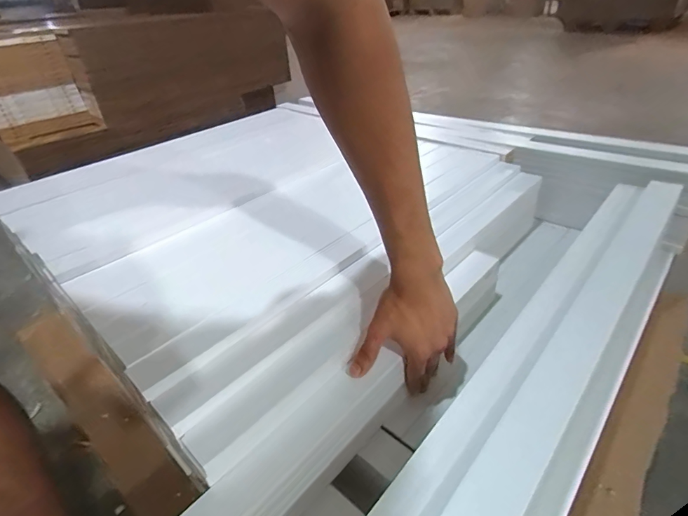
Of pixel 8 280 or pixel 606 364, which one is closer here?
pixel 606 364

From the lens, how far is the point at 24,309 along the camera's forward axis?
1.446 m

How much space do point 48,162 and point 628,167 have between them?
1614 mm

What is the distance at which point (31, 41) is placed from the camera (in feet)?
4.328

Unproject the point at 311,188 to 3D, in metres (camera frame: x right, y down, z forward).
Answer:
(-0.104, -0.223, 1.300)

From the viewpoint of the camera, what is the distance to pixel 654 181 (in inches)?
25.74

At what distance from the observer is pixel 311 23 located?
1.073 ft

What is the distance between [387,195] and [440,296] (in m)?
0.138

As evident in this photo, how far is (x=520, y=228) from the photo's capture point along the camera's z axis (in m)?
0.896

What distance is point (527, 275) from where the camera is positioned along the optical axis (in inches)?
42.70

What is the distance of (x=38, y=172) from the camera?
1325mm

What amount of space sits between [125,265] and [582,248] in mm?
944

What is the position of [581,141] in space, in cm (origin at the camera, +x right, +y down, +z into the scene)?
(50.9, -24.9, 85.2)

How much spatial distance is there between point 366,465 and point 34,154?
146.3 cm

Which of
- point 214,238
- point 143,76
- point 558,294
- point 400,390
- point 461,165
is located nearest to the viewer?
point 400,390

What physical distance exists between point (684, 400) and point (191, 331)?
1014mm

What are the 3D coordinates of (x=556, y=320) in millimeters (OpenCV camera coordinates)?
(589, 172, 1101)

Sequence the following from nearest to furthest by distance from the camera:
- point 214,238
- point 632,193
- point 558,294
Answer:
point 214,238 → point 632,193 → point 558,294

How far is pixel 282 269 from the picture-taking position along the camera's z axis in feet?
1.841

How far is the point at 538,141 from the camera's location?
0.897 m

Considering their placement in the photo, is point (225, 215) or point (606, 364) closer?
point (225, 215)

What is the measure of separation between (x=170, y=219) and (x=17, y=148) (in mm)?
1010

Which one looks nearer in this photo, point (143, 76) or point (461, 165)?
point (461, 165)
